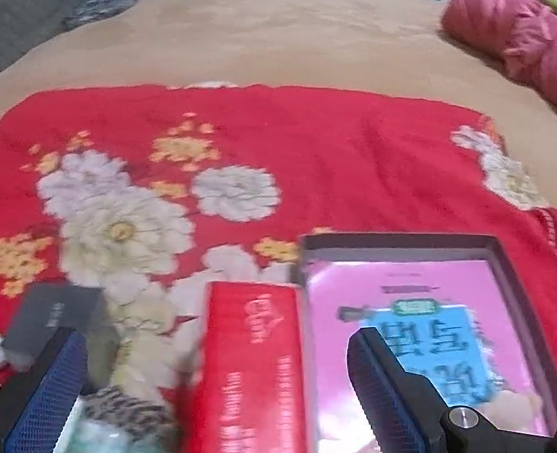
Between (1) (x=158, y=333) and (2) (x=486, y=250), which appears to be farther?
(2) (x=486, y=250)

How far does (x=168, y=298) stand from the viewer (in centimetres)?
38.1

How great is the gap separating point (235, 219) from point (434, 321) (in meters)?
0.245

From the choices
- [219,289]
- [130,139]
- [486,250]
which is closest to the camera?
[219,289]

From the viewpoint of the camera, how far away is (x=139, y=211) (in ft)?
1.573

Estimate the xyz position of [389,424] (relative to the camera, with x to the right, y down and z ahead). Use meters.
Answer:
(0.027, 0.046, 0.089)

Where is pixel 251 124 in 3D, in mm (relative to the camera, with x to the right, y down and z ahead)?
(-39, -155, 623)

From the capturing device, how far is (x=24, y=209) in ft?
1.579

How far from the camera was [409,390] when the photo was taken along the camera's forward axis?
90 mm

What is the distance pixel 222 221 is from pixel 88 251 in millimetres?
154

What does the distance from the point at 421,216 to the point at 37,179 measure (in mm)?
525

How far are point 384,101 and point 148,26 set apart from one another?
77.4cm

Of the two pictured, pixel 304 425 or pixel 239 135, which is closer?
pixel 304 425

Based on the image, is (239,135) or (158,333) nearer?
(158,333)

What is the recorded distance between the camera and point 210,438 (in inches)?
8.24

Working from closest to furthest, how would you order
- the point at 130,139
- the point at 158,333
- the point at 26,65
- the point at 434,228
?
the point at 158,333 < the point at 434,228 < the point at 130,139 < the point at 26,65

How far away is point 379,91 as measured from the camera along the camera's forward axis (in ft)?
2.489

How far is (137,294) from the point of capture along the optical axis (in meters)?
0.383

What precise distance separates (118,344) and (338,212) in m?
0.286

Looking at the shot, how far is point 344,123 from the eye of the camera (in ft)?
2.074

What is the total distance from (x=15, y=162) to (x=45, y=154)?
50mm

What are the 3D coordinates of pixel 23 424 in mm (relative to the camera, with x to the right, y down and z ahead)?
(-53, 43, 69)

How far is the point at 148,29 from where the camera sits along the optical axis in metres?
1.057
